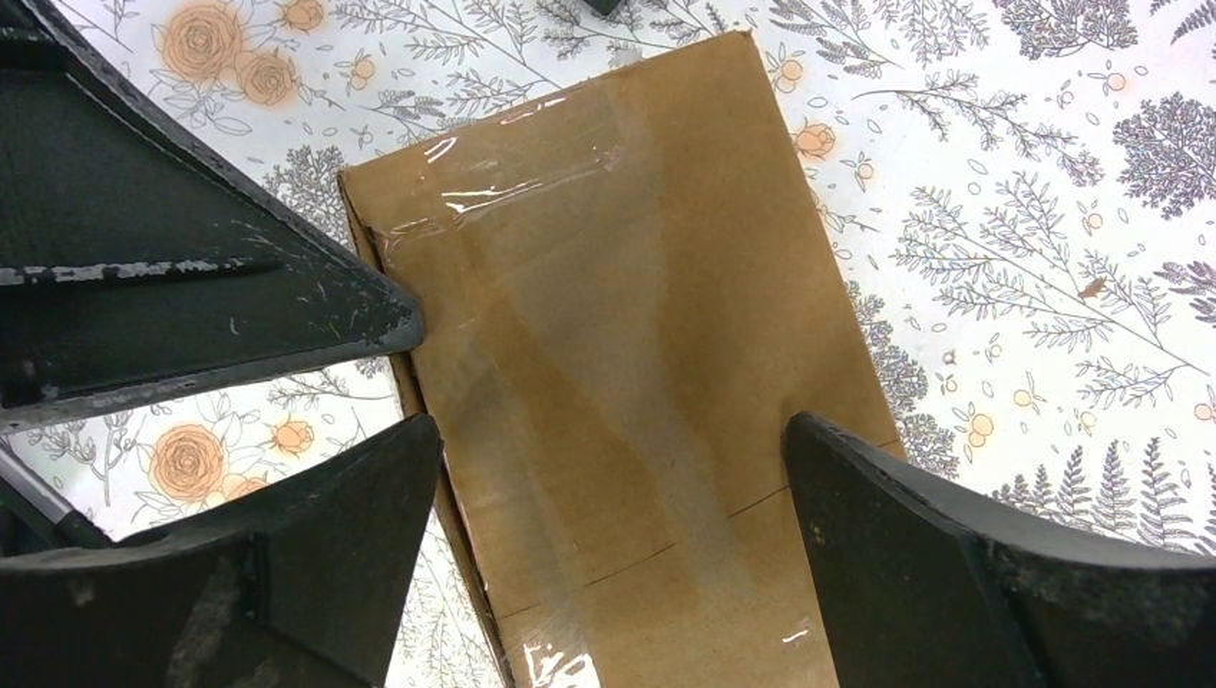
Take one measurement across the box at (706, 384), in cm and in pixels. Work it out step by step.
Physical span ≈ 10.6 cm
Edges: (449, 476), (858, 330)
Apparent span = √((858 − 449)² + (476 − 330)²) = 434 px
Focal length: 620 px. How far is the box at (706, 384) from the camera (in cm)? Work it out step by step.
Depth = focal length × physical span / apparent span = 620 × 10.6 / 434 = 15.1 cm
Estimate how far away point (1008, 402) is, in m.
0.306
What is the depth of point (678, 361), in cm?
15.2
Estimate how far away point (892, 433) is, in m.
0.151
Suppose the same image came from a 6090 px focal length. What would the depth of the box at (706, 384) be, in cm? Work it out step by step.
Depth = focal length × physical span / apparent span = 6090 × 10.6 / 434 = 148.7 cm
